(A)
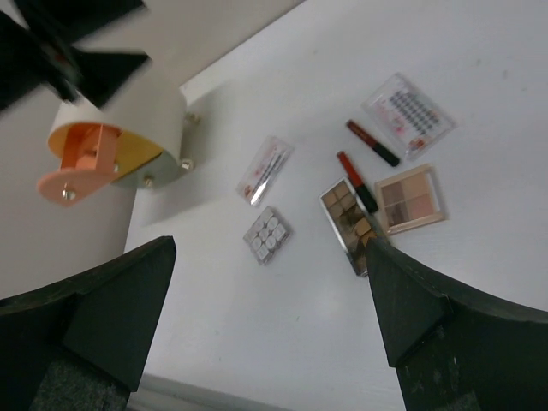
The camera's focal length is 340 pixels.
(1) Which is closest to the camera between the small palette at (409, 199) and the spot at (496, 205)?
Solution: the spot at (496, 205)
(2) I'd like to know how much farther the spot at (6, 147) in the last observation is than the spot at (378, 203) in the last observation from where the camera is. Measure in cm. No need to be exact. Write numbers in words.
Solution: thirty-four centimetres
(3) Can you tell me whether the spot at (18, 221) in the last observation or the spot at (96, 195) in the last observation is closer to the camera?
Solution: the spot at (18, 221) in the last observation
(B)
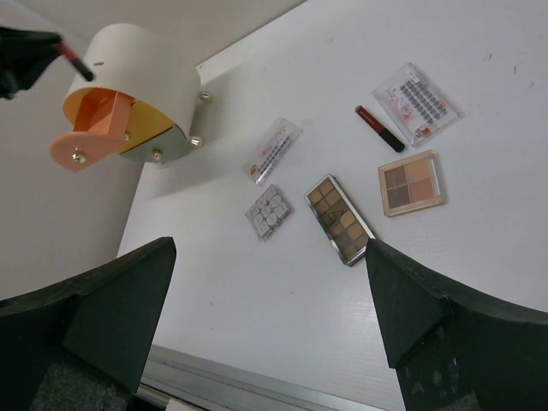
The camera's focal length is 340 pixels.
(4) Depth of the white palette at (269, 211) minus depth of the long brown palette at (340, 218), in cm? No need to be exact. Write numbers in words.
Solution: eight centimetres
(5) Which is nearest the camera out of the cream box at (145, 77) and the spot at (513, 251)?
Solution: the spot at (513, 251)
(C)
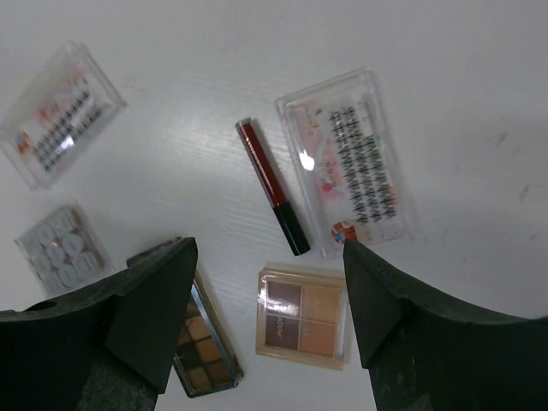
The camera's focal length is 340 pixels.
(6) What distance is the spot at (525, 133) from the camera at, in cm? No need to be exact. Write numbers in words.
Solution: twenty centimetres
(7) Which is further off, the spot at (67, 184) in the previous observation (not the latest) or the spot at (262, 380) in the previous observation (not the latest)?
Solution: the spot at (67, 184) in the previous observation (not the latest)
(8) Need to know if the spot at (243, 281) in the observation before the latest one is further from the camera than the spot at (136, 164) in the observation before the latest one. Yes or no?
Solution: no
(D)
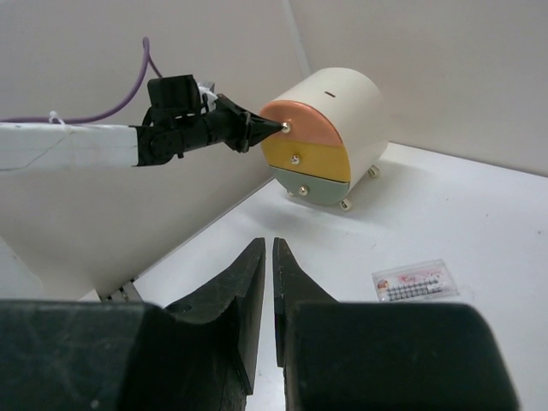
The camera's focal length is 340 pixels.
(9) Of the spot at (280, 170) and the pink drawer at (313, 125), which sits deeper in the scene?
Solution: the spot at (280, 170)
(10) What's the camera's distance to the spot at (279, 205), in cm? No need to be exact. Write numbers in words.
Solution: eighty-one centimetres
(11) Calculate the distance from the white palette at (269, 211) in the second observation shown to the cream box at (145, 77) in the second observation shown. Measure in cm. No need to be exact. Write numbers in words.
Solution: thirty-six centimetres
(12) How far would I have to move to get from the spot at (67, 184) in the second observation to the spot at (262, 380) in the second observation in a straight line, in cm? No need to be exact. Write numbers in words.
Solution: sixty-nine centimetres
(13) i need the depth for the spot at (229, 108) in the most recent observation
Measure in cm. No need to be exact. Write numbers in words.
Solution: fifty-nine centimetres
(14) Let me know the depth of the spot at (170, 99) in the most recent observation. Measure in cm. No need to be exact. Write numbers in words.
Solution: fifty-one centimetres
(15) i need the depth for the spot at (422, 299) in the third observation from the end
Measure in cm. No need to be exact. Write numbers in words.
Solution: nine centimetres
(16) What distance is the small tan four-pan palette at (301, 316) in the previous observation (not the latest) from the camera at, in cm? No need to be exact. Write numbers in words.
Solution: twenty-five centimetres
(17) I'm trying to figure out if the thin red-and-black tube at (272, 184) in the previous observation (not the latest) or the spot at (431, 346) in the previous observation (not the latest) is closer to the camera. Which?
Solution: the spot at (431, 346) in the previous observation (not the latest)
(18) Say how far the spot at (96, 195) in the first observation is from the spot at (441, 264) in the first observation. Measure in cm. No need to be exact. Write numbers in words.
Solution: eighty-five centimetres
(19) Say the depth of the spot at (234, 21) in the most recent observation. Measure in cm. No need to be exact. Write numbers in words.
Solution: seventy-eight centimetres
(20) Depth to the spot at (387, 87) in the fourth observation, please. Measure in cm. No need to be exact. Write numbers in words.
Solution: seventy-nine centimetres
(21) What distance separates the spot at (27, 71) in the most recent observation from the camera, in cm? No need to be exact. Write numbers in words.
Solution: fifty-seven centimetres
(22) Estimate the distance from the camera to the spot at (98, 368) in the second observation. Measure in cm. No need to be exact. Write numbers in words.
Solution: nine centimetres
